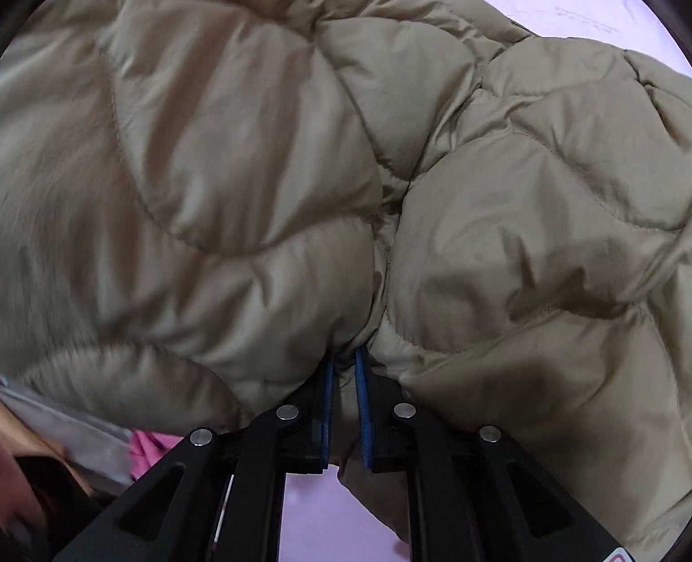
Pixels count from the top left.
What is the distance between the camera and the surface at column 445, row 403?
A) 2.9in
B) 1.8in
A)
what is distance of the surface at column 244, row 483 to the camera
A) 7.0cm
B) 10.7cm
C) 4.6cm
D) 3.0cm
C)
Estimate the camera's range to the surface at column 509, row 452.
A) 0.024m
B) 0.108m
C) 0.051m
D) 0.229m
C)
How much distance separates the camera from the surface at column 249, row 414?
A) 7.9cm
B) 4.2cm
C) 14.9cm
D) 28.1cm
A)
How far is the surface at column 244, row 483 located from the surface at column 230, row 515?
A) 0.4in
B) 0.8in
A)
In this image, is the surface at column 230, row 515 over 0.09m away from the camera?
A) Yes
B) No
B)
